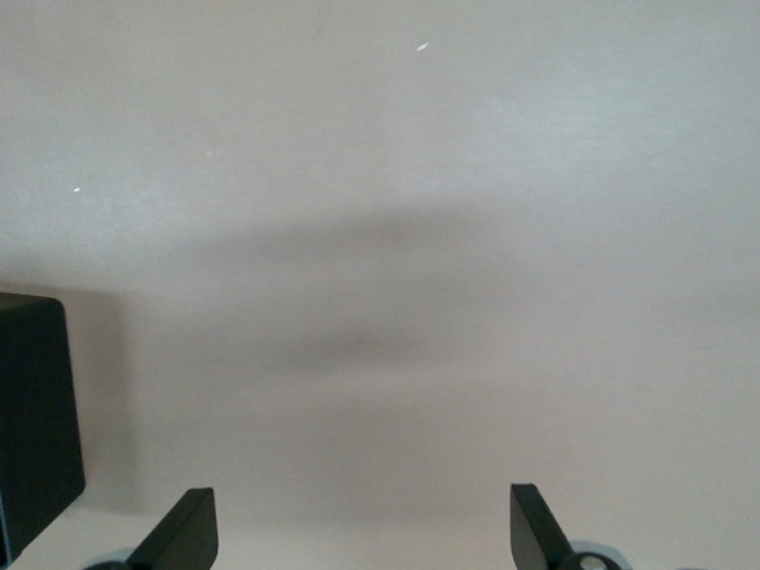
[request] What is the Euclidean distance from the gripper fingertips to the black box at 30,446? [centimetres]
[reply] 44.5 cm.
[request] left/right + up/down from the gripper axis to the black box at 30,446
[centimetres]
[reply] Left: 32.6 cm / down: 9.8 cm.
